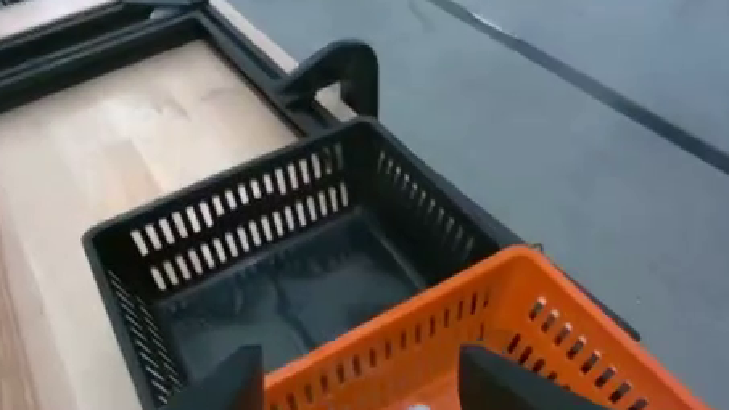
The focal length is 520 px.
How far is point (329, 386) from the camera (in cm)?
19.8
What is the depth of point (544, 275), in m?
0.202
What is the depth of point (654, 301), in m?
1.195
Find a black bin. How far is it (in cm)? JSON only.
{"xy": [285, 248], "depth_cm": 28.8}
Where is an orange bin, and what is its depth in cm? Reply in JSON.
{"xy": [510, 307], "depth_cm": 22.1}
